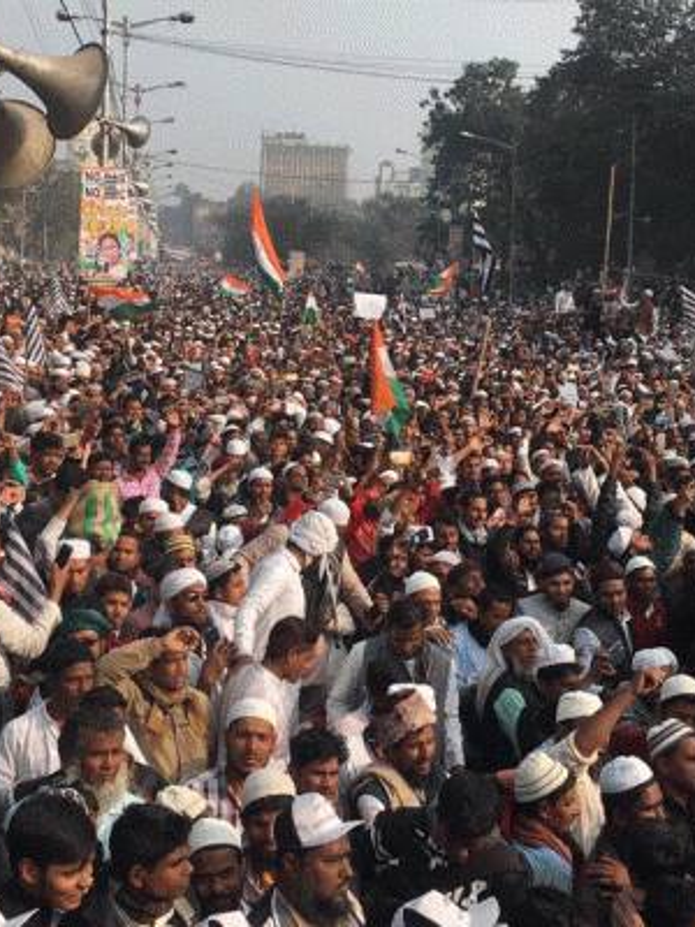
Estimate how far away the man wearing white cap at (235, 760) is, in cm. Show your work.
Endpoints: (270, 705), (212, 814)
Physical size: about 34.3 cm
Size in the image = sqrt((270 - 212)^2 + (814 - 705)^2) = 123 px
Focal length: about 1690 px
Depth = focal length * physical size / size in the image = 1690 * 34.3 / 123 = 471.3 cm
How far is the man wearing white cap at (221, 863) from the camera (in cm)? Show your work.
Endpoints: (209, 816), (208, 917)
Physical size: about 22.6 cm
Size in the image = sqrt((209 - 208)^2 + (917 - 816)^2) = 101 px
Depth = focal length * physical size / size in the image = 1690 * 22.6 / 101 = 378.2 cm
